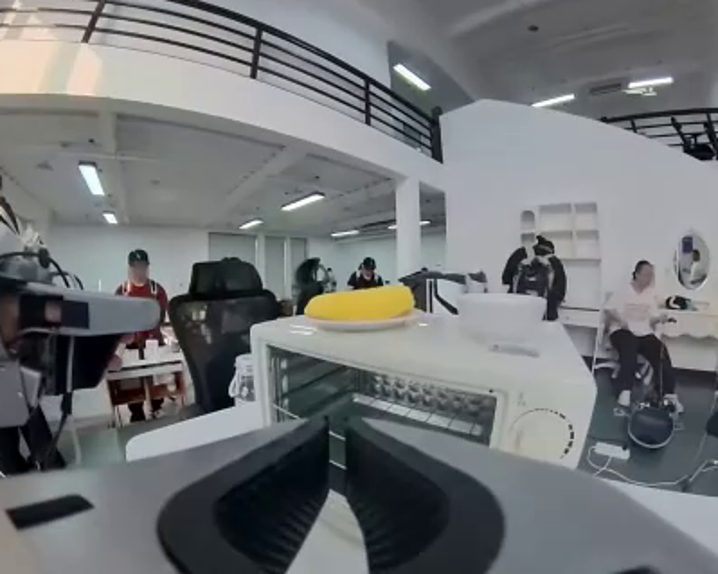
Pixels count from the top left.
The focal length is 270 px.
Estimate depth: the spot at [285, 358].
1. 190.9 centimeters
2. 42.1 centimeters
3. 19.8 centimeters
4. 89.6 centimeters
2
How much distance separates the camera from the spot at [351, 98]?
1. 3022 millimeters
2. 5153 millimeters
1
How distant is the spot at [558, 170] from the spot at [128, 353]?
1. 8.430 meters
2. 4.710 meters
2
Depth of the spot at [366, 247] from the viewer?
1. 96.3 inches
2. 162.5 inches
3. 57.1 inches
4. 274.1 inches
4
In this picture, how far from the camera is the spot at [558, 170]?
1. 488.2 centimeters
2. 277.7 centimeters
2
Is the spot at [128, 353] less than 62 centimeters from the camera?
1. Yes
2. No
2
